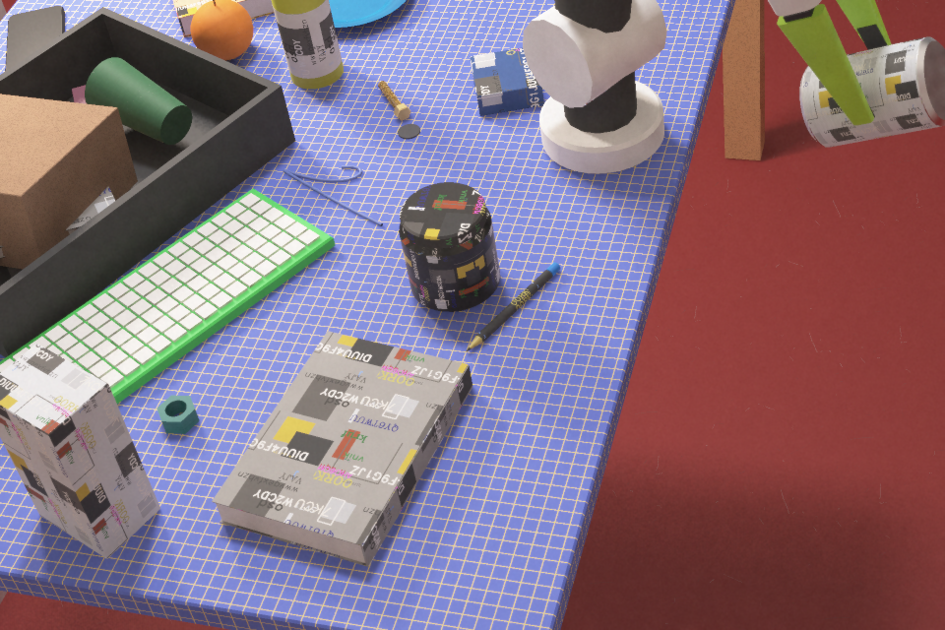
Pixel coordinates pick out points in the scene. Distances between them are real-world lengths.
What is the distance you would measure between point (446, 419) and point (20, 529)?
0.39m

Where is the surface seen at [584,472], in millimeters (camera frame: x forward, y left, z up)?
(1364, -96, -135)

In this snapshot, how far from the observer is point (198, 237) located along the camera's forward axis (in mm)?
1628

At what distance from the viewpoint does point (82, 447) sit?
1.29 m

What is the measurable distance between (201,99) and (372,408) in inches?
22.33

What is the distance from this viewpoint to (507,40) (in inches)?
72.30

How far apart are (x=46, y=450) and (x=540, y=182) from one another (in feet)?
1.99

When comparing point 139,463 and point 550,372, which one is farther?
point 550,372

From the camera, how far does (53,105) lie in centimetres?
168.4

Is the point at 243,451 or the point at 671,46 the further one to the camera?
the point at 671,46

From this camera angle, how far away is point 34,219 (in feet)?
5.13

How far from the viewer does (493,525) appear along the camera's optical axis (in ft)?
4.38

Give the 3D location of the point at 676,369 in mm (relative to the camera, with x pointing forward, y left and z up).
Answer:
(2699, -346, -92)

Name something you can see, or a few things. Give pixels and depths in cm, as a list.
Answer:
- keyboard [184, 293]: 156.9 cm

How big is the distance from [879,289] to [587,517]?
1.57m

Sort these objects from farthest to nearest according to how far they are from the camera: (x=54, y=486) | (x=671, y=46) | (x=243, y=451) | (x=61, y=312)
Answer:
1. (x=671, y=46)
2. (x=61, y=312)
3. (x=243, y=451)
4. (x=54, y=486)

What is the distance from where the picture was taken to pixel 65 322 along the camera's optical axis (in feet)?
5.12

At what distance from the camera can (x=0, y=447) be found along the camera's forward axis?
1475 millimetres
